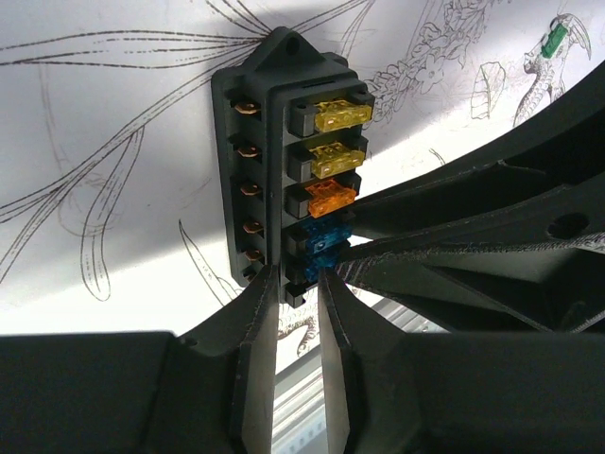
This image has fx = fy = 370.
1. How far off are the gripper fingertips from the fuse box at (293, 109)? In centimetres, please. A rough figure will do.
Approximately 7 centimetres.
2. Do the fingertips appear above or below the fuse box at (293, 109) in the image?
Below.
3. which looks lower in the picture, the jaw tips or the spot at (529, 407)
The spot at (529, 407).
